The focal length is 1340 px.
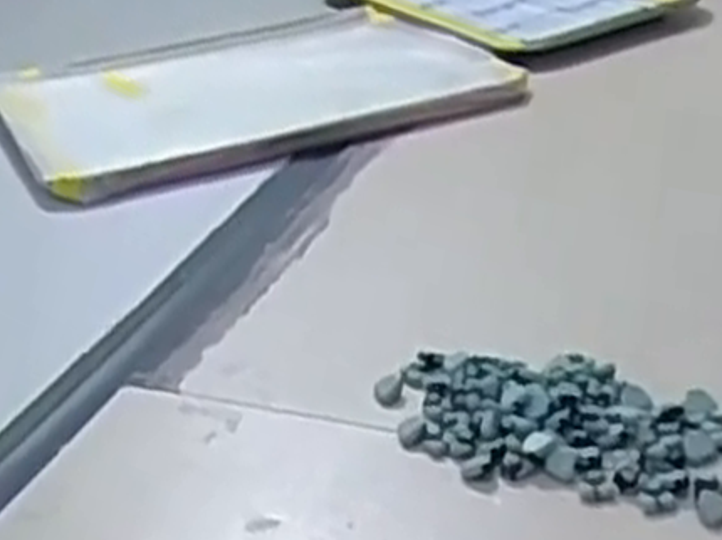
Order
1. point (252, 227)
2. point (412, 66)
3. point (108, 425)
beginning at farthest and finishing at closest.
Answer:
point (412, 66), point (252, 227), point (108, 425)

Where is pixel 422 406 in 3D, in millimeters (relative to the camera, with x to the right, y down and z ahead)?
(25, 55, 541)

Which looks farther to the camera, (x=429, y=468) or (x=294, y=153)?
(x=294, y=153)

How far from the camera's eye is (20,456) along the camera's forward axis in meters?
0.52

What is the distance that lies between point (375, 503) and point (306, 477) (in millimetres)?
32

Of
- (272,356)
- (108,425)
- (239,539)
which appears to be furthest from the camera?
(272,356)

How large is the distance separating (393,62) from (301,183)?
202 millimetres

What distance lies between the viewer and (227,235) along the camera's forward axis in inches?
27.49

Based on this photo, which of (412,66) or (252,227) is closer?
(252,227)

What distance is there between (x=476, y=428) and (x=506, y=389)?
21 mm

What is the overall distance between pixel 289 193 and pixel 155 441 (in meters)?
0.24

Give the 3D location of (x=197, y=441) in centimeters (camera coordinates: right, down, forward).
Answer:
(-6.5, 6.9, 53.1)

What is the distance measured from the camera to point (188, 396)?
0.56m

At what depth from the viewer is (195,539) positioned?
47.7 cm

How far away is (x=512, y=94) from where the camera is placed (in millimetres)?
852

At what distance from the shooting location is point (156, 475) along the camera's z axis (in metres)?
0.50

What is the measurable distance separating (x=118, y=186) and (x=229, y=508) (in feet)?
1.00

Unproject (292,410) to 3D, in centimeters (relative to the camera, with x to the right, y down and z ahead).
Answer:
(-2.8, 5.8, 55.0)

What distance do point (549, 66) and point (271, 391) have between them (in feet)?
1.35

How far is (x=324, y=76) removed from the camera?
2.976 feet

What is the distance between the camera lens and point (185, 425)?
0.54m

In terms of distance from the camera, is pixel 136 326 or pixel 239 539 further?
pixel 136 326

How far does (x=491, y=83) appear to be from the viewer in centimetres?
84.4
